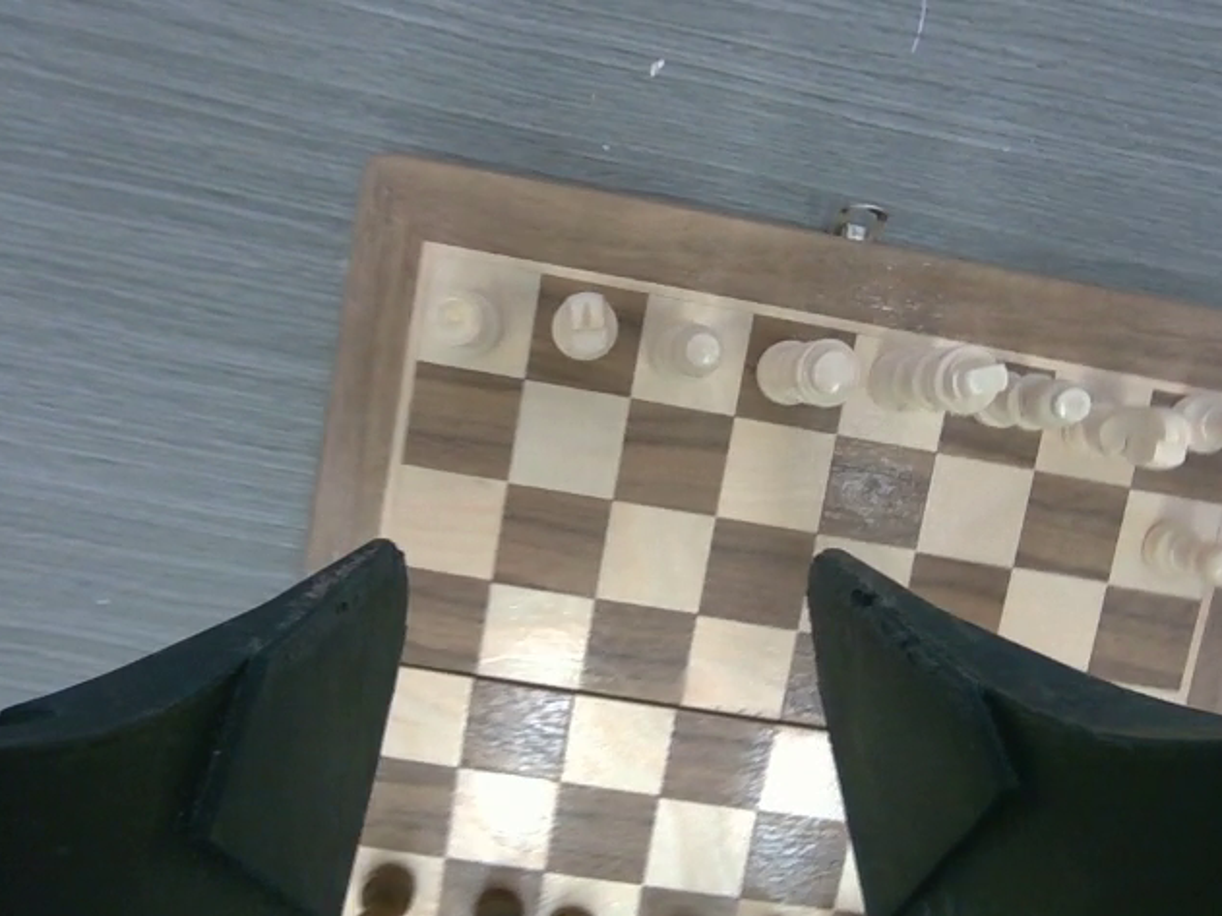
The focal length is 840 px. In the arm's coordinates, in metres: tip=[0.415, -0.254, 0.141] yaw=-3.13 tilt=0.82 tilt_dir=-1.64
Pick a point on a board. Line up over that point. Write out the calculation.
Board: pixel (609, 498)
Where the gripper would land: (583, 512)
Error right in the picture ≈ 0.007 m
Error up in the picture ≈ 0.004 m
Picture right, in the arm's axes = (cos(yaw), sin(yaw)) = (cos(-3.13), sin(-3.13)) = (-1.000, -0.012)
Picture up, in the arm's axes = (-sin(yaw), cos(yaw)) = (0.012, -1.000)
Move = error right · picture right + error up · picture up = 0.007 · (-1.000, -0.012) + 0.004 · (0.012, -1.000) = (-0.007, -0.004) m
New position = tip + move = (0.415, -0.254) + (-0.007, -0.004) = (0.408, -0.258) m
Length of the move = √((-0.007)² + (-0.004)²) = 0.008 m
Lined up already (within 0.02 m)? 0.008 < 0.02, so yes
